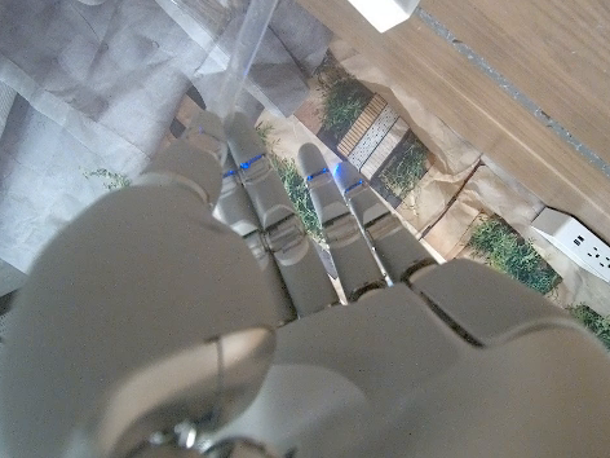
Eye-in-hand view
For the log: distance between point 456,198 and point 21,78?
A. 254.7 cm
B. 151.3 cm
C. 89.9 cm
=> C
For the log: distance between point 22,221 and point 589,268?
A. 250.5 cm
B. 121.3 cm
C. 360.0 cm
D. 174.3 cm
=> B
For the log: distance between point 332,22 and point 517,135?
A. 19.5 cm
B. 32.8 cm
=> B
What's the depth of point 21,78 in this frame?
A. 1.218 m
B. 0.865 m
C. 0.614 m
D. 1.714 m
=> C
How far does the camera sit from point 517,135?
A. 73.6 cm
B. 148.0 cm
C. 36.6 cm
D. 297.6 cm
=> C
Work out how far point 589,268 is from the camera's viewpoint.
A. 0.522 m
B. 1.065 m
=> A
